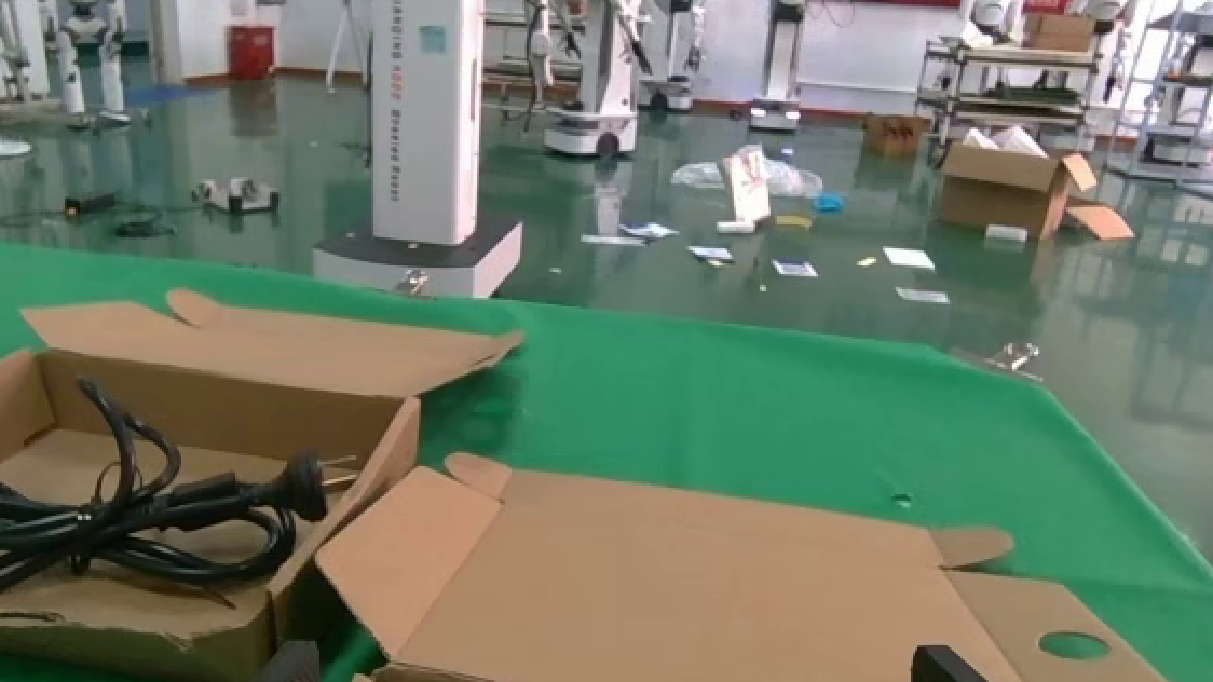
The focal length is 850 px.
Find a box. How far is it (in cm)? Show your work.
Position in the image: (721, 642)
Endpoints: (366, 624), (1150, 667)
Span in pixels = √((1150 - 366)² + (667 - 624)²) = 785 px
Real span ≈ 30.3 cm
Distance = focal length × real span / span in pixels = 850 × 30.3 / 785 = 32.8 cm
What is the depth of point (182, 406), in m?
0.515
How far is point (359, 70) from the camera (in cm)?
756.3
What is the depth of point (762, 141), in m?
5.998
